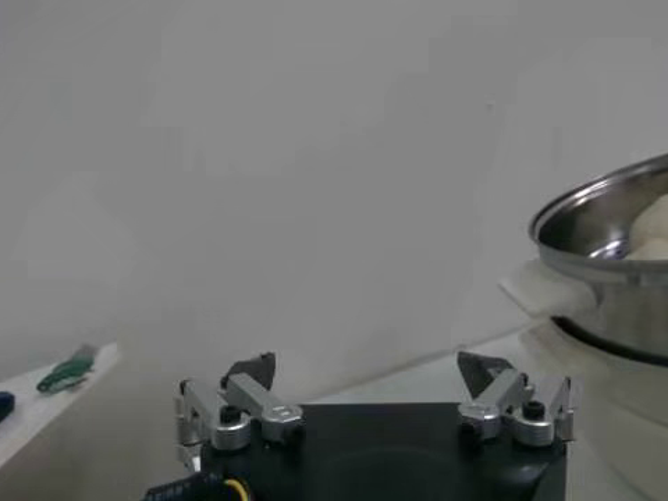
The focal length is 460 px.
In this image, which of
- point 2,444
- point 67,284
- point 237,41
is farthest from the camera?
point 67,284

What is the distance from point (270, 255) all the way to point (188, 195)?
0.134 meters

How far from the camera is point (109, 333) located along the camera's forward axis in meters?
0.646

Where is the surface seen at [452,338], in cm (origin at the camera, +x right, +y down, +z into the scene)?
(18.0, 13.3, 68.6)

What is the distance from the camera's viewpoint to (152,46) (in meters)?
0.563

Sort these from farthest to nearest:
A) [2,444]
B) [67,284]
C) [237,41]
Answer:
[67,284] → [237,41] → [2,444]

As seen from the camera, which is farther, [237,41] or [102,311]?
[102,311]

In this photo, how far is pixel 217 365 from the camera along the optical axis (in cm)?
67.2

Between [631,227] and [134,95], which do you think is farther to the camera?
[134,95]

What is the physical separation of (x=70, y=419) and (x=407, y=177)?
60.3cm

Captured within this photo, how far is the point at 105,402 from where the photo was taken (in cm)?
67.3

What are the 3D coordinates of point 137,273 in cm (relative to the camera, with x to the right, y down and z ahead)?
(-26.9, 3.1, 62.8)

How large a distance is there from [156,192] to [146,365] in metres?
0.251

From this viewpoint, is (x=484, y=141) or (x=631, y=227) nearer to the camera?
(x=631, y=227)

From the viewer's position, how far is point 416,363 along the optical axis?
0.689 meters

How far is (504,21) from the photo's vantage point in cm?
57.8

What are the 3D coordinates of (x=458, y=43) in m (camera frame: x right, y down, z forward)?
(0.160, -0.265, 0.583)

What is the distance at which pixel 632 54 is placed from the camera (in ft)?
1.937

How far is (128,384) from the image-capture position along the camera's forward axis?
26.33 inches

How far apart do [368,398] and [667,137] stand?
1.801 ft

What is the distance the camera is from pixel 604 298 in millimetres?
301

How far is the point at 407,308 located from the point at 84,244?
454 mm

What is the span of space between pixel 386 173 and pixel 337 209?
0.082 m
